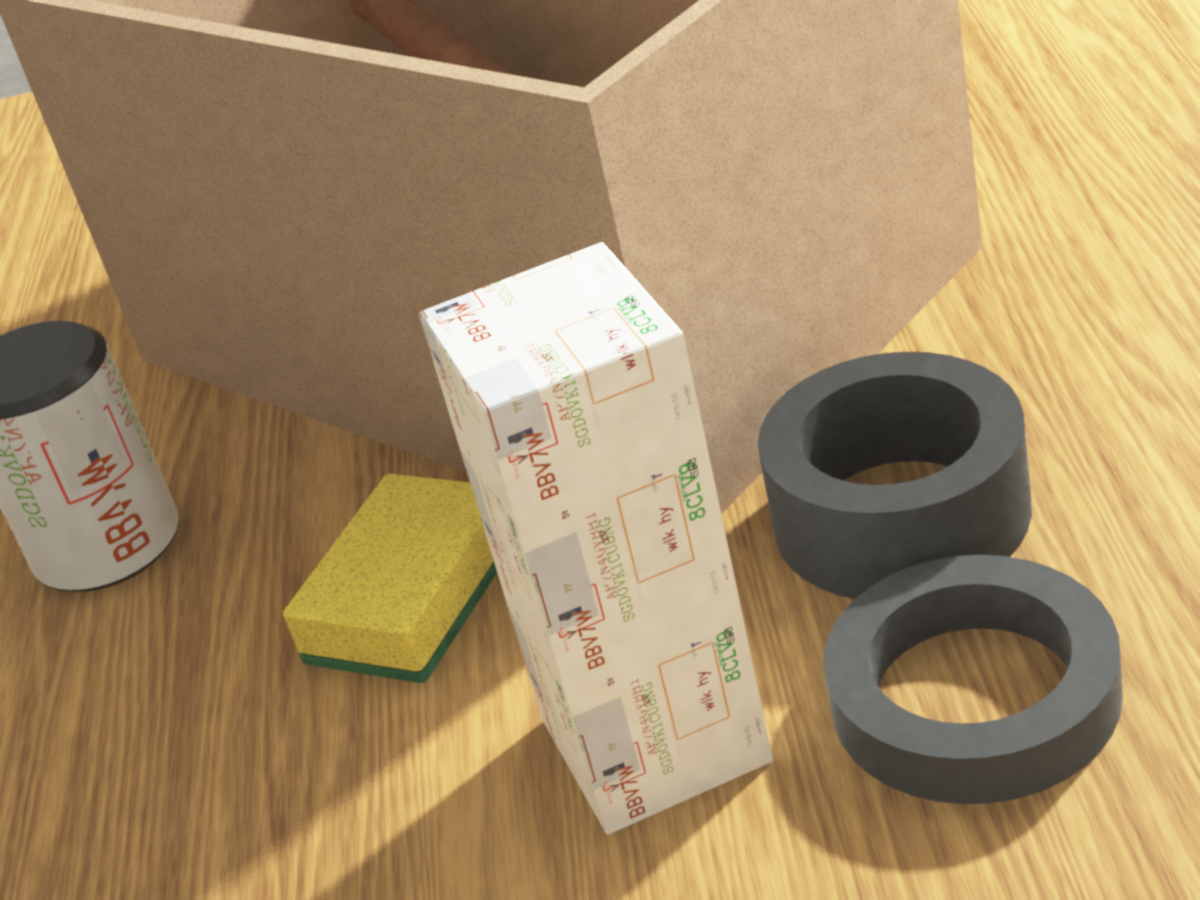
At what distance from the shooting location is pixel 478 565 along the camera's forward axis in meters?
0.858

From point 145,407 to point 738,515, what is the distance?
35.4 centimetres

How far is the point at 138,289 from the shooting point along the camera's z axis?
1.041 meters

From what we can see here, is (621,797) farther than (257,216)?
No

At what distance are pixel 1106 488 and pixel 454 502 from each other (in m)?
0.283

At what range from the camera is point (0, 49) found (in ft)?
12.992

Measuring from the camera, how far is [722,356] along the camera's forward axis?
33.32 inches

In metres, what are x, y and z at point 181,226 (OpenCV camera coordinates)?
(-0.208, -0.111, 0.975)

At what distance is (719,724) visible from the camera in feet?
2.393

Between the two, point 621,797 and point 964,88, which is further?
point 964,88

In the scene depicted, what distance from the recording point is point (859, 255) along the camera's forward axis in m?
0.915

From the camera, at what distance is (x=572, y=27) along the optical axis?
3.573ft

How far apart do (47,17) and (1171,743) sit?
610 millimetres

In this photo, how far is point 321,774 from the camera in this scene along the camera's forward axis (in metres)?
0.795

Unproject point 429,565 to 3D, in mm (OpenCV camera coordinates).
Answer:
(-73, 49, 839)

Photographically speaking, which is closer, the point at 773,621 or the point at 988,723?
the point at 988,723

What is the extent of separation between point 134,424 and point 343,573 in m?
0.139

